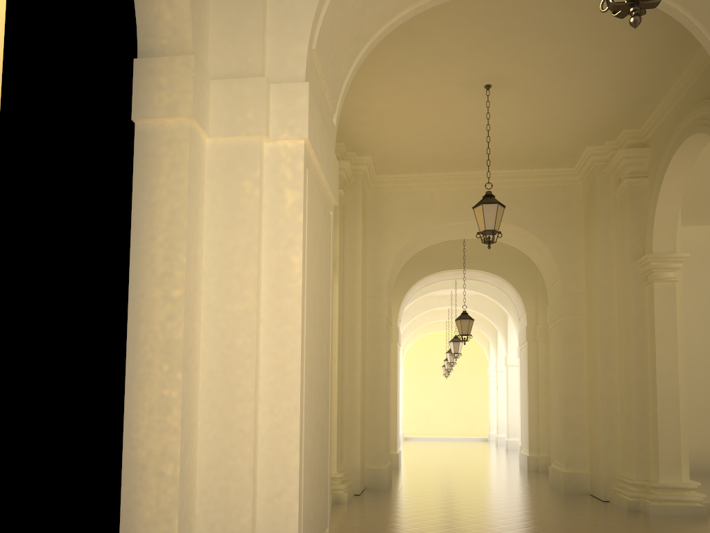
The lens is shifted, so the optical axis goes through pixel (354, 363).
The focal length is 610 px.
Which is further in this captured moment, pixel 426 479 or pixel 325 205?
pixel 426 479

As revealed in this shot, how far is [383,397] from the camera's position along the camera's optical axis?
12.7 meters

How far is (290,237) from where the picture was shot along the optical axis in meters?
4.37

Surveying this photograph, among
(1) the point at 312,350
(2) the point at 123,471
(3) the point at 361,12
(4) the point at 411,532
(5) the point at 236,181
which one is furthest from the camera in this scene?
(4) the point at 411,532

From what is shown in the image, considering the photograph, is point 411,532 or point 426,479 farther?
point 426,479

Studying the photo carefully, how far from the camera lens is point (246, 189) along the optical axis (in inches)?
171

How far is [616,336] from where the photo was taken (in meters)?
11.3

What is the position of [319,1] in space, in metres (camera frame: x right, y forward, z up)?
(-0.26, 4.50, 2.68)

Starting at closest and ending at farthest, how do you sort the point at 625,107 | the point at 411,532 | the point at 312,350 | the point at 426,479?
the point at 312,350 < the point at 411,532 < the point at 625,107 < the point at 426,479

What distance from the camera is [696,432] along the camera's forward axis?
16.1 m

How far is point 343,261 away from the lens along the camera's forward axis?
1180 centimetres

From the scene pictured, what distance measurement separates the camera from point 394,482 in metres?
13.7

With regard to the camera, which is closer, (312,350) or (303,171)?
(303,171)

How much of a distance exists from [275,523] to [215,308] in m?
1.57

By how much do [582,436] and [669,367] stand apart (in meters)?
2.61

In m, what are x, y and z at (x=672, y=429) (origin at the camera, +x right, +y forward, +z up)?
(5.21, 9.97, -1.08)

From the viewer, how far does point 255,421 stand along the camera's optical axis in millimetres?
4226

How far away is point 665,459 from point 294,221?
27.1 ft

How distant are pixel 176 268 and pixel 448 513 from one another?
270 inches

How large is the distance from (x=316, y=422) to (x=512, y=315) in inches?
724

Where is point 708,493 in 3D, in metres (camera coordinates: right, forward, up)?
(7.21, 12.37, -2.64)

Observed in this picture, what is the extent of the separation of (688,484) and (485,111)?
6934mm

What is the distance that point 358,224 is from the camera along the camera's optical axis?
12041 millimetres
